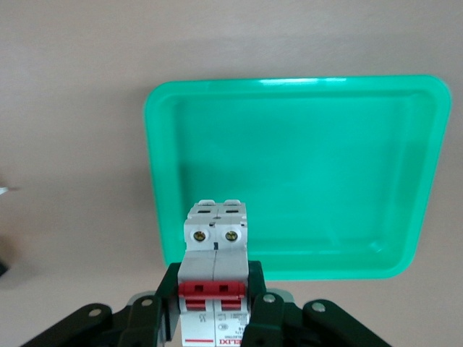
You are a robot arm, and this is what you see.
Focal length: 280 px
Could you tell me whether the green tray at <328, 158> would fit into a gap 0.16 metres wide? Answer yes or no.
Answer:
no
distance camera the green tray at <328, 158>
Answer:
around 34.9 centimetres
